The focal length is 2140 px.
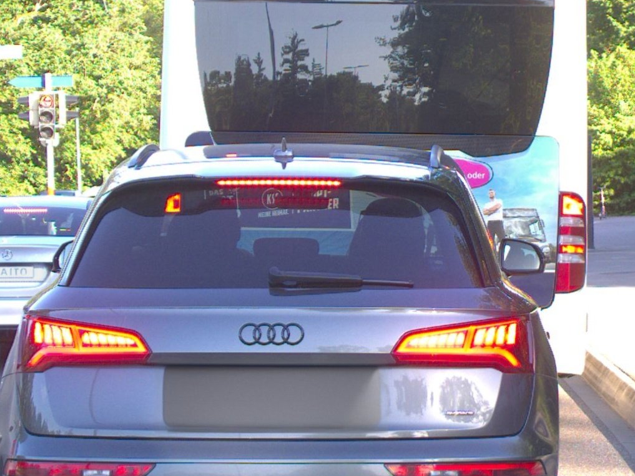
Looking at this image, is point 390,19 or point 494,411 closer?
point 494,411

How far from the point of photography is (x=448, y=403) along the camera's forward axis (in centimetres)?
663

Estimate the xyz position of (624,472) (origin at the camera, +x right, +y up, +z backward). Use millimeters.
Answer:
(1608, -1221, -11169)

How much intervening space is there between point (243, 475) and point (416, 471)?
0.53 meters

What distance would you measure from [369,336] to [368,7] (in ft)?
19.6

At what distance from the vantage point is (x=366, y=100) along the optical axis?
12.3 meters

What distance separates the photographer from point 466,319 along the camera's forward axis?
663 centimetres

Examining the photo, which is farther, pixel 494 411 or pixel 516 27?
pixel 516 27

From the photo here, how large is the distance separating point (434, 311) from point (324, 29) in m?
5.90

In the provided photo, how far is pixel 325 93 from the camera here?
12350 mm

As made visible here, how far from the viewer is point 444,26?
12262 mm

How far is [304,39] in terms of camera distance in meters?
12.3

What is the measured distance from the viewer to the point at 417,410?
657 centimetres

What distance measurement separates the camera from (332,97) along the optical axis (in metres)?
12.3

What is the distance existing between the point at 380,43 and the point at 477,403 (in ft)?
19.7

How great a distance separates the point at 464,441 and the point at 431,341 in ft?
1.11

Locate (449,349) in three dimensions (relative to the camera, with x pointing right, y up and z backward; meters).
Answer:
(0.41, -0.34, -6.62)

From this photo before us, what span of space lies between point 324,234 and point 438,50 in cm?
582

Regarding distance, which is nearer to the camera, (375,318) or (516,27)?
(375,318)

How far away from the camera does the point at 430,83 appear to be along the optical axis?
12308mm

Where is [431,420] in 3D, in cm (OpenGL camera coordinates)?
(35, -56, -661)
